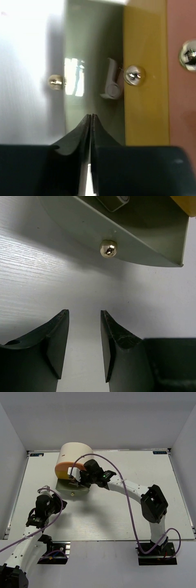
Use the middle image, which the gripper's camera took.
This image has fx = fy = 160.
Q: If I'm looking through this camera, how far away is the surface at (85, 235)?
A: 193 mm
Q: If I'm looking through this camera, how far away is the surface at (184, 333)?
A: 437 mm
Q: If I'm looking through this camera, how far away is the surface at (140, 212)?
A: 261 mm
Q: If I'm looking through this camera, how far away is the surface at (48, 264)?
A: 215 mm
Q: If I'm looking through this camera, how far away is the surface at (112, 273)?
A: 283 mm
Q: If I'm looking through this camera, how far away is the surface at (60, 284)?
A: 226 mm
